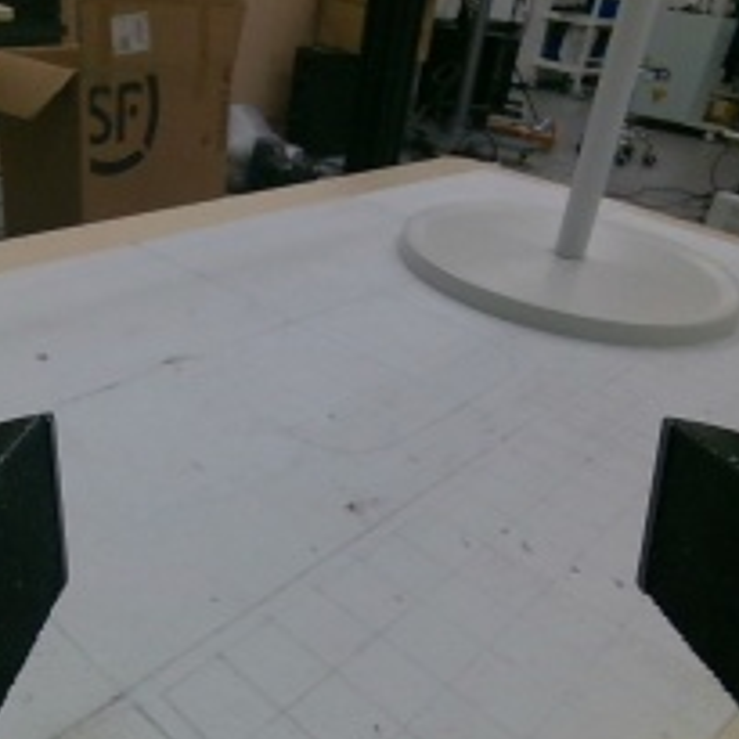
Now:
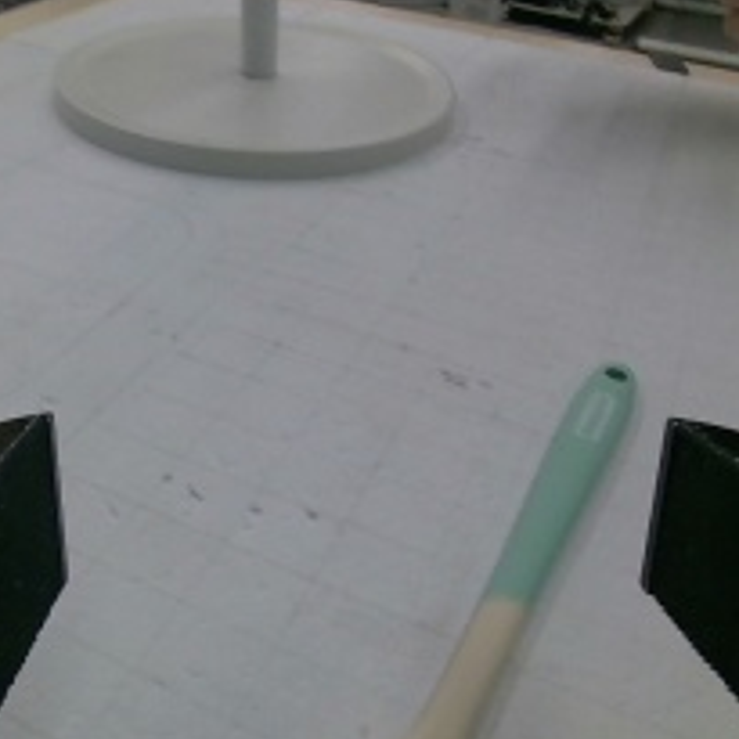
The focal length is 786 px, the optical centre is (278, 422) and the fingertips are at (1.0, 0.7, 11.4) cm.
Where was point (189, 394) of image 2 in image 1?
[519, 479]
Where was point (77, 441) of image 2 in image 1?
[435, 491]
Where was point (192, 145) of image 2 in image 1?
[515, 300]
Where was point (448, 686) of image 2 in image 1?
[738, 724]
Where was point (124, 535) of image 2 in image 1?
[474, 561]
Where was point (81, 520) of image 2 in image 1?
[442, 544]
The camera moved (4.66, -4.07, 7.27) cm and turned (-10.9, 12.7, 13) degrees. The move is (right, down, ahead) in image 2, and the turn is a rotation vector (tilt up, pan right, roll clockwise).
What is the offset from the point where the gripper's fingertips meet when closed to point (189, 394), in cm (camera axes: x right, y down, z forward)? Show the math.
In image 1: (519, 479)
Lens distortion: small
Corrected for the turn = (519, 479) rotated by (10.9, -12.7, -13) degrees = (330, 296)
Shift in x = 330 - 189 = 141 px
Pixels from centre = 330 - 278 = 52 px
Depth = (focal length * move right - pixels from centre * move ahead) / shift = (786 * 4.66 - 52 * 7.27) / 141 = (3662.76 - 378.04) / 141 = 3284.72 / 141 = 23.3 cm
Right of the camera = (x - centre x) * depth / focal length = (189 - 278) * 23.3 / 786 = -2.6 cm
Down from the camera = (y - centre y) * depth / focal length = (394 - 422) * 23.3 / 786 = -0.8 cm
From the fingertips = (right, down, depth) - fingertips = (-2.6, -0.8, 23.3) - (1.0, 0.7, 11.4) = (-3.6, -1.5, 11.9) cm
Would closing now pinch that exact spot? no
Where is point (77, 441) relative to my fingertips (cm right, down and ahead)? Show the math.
In image 1: (435, 491)
Lens distortion: small
Corrected for the turn = (435, 491) rotated by (10.9, -12.7, -13) degrees = (254, 325)
Shift in x = 254 - 77 = 177 px
Pixels from centre = 254 - 278 = -24 px
Depth = (focal length * move right - pixels from centre * move ahead) / shift = (786 * 4.66 - (-24) * 7.27) / 177 = (3662.76 - (-174.48)) / 177 = 3837.24 / 177 = 21.7 cm
Right of the camera = (x - centre x) * depth / focal length = (77 - 278) * 21.7 / 786 = -5.5 cm
Down from the camera = (y - centre y) * depth / focal length = (441 - 422) * 21.7 / 786 = 0.5 cm
From the fingertips = (right, down, depth) - fingertips = (-5.5, 0.5, 21.7) - (1.0, 0.7, 11.4) = (-6.5, -0.2, 10.3) cm
Would closing now pinch that exact spot? no
